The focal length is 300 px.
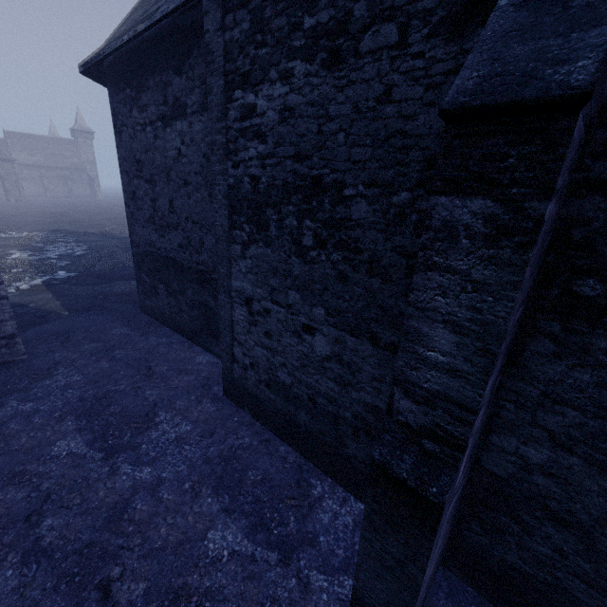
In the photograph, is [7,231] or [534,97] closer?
[534,97]

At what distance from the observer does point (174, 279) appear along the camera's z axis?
28.0 ft

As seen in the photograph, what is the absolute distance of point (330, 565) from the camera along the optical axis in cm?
372

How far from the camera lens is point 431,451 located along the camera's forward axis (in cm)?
231

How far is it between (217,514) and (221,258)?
13.1 feet

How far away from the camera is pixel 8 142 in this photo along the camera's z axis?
6347 cm

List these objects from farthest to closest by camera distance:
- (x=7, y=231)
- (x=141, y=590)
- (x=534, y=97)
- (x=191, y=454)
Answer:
(x=7, y=231)
(x=191, y=454)
(x=141, y=590)
(x=534, y=97)

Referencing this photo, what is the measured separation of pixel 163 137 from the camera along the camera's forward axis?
712 centimetres

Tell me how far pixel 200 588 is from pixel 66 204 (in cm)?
7039

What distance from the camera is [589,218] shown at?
2205 mm

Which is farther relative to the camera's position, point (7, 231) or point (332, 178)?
point (7, 231)

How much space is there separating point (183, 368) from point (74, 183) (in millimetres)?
87201

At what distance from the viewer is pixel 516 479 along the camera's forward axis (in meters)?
2.96

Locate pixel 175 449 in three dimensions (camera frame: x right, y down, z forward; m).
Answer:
(-2.21, 2.52, 5.26)

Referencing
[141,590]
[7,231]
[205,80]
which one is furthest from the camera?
[7,231]

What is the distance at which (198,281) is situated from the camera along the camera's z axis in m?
7.71

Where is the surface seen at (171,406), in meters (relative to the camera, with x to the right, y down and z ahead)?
(-2.73, 2.12, 6.27)

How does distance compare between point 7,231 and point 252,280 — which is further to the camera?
point 7,231

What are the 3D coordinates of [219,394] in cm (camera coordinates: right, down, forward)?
(-186, 200, 671)

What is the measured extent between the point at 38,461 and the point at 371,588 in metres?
5.31

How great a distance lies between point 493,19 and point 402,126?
103 centimetres

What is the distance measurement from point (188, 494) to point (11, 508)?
2.33 m

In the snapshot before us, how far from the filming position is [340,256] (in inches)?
147
